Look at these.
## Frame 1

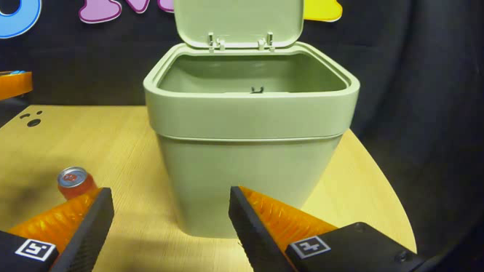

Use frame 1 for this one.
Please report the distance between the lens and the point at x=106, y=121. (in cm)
roughly 61 cm
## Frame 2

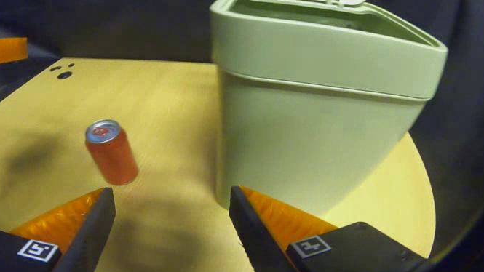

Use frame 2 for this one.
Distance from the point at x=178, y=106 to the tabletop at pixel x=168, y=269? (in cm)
roughly 38 cm
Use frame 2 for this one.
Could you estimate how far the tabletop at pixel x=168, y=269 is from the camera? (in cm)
roughly 25 cm
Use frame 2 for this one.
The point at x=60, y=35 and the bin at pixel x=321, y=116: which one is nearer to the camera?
the bin at pixel x=321, y=116
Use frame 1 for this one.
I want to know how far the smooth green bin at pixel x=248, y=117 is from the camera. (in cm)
roughly 19 cm
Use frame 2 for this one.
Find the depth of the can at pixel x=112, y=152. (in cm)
roughly 27 cm
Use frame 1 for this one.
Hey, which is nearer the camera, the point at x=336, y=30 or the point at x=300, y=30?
the point at x=300, y=30
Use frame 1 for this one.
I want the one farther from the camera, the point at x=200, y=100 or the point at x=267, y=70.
the point at x=267, y=70
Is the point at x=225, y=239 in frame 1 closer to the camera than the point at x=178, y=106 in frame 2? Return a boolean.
true
